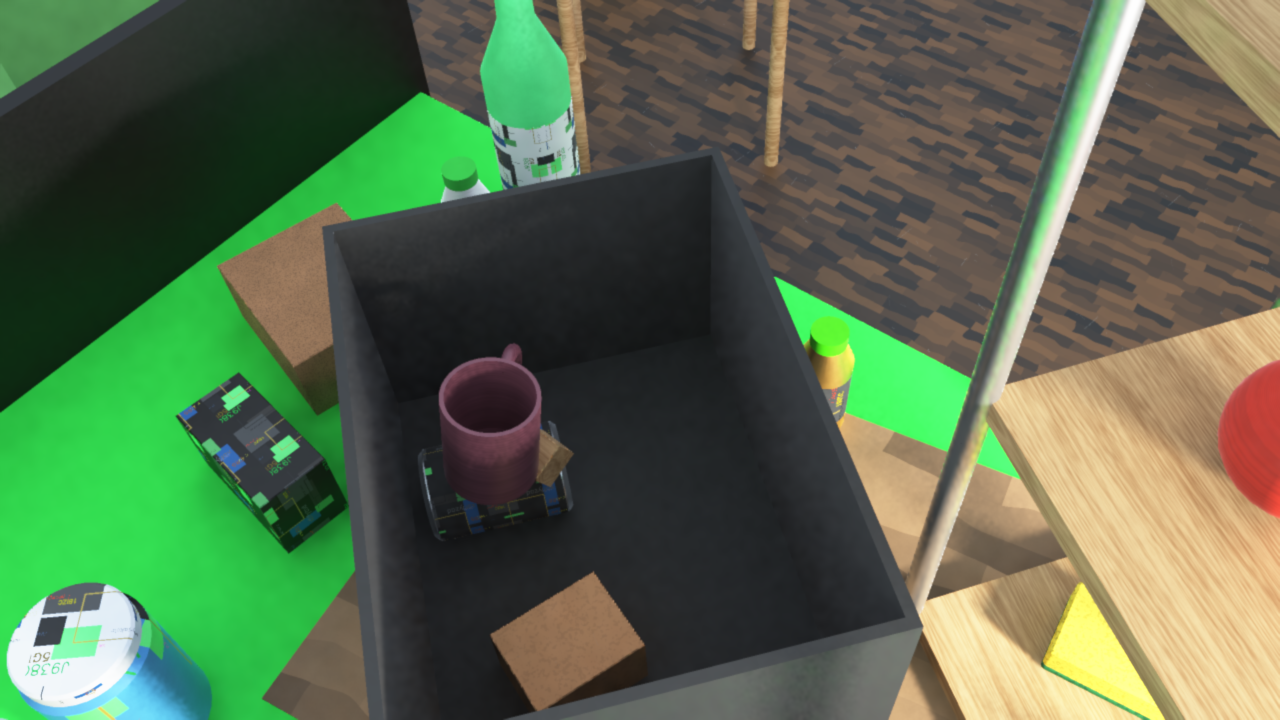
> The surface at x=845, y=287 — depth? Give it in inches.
81.1 inches
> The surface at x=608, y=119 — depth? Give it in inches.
93.4 inches
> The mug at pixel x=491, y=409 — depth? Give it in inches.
31.9 inches
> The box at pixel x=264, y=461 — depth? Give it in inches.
34.1 inches
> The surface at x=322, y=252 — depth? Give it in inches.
39.5 inches
